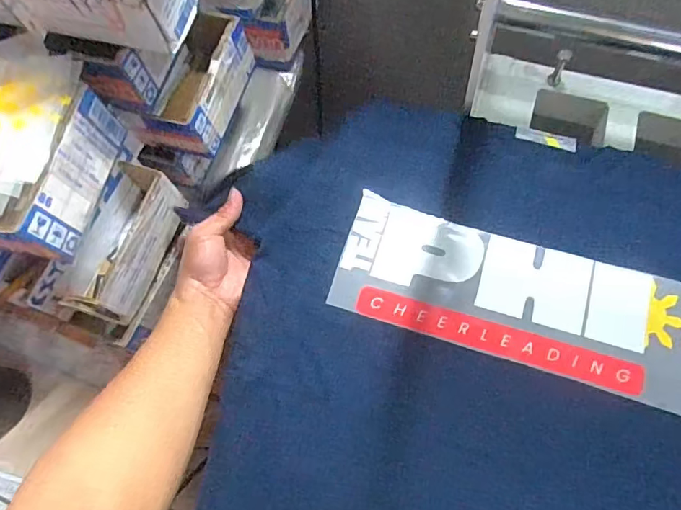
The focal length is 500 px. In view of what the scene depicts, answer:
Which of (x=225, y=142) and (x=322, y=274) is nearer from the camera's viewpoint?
(x=322, y=274)

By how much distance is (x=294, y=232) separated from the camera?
1.696 feet

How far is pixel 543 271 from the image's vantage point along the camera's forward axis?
48.2cm

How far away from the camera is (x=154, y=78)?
56.1 cm

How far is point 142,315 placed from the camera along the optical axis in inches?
22.78

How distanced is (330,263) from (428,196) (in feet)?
0.419

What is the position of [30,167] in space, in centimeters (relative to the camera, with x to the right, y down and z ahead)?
(-27.8, -7.9, 46.7)

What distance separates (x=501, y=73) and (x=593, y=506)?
0.570m

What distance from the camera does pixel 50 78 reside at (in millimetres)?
486

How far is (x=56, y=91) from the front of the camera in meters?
0.480

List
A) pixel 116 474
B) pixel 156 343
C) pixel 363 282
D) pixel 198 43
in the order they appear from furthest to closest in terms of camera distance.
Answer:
pixel 198 43
pixel 363 282
pixel 156 343
pixel 116 474

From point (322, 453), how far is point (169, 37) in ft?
1.354

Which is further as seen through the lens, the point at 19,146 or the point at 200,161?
the point at 200,161

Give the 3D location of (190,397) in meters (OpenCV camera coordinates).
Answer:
(-0.125, 0.120, 0.426)

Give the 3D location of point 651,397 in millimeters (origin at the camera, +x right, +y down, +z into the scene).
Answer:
(278, 128, 428)

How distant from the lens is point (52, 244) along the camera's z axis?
46.7 centimetres

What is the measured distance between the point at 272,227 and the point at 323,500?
263 millimetres

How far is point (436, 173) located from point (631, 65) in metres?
0.451

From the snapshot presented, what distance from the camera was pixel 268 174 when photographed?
1.760ft

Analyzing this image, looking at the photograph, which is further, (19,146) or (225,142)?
(225,142)

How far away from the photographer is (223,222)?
0.504 meters

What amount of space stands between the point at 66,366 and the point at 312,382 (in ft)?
1.189

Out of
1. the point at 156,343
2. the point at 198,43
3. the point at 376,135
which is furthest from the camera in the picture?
the point at 198,43
